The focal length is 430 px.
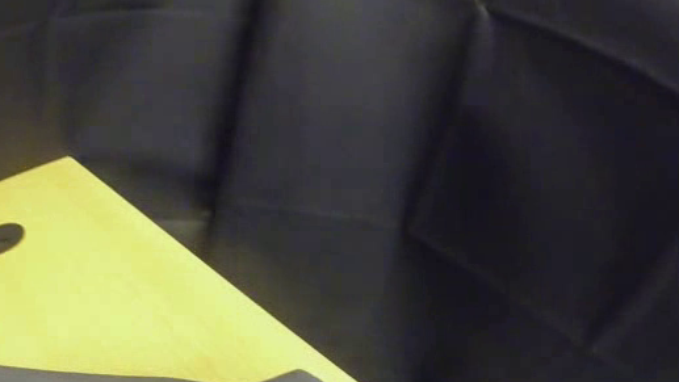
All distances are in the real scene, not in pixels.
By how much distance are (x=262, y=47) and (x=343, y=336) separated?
0.46m

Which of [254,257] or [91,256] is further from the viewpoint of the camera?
[254,257]

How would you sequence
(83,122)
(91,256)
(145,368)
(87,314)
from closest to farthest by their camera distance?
(145,368) → (87,314) → (91,256) → (83,122)

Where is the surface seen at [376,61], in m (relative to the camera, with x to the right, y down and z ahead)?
(0.051, -0.174, 0.478)

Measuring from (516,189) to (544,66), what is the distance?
161 mm

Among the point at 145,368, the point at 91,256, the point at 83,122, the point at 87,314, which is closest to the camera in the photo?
the point at 145,368

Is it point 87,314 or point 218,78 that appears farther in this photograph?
point 218,78

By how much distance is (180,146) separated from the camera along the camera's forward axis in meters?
0.55

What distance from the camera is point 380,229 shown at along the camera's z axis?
54.4 centimetres

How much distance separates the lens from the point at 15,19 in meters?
0.32

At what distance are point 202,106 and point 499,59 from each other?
0.38 m

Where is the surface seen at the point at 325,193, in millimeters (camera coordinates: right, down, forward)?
(-18, 4, 541)

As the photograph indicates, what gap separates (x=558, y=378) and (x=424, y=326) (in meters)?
0.21

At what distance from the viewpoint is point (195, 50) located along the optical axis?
0.51 m

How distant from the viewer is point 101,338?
0.24 meters

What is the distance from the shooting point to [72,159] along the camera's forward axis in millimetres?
464

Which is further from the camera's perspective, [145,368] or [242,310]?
[242,310]

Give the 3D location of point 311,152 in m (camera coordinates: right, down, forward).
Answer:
(-0.033, -0.054, 0.525)

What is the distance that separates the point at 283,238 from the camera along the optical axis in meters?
0.57

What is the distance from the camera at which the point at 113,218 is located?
36.1 cm

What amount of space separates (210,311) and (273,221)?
0.943 ft

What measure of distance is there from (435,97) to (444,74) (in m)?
0.04

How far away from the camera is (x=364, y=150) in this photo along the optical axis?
51.6 cm
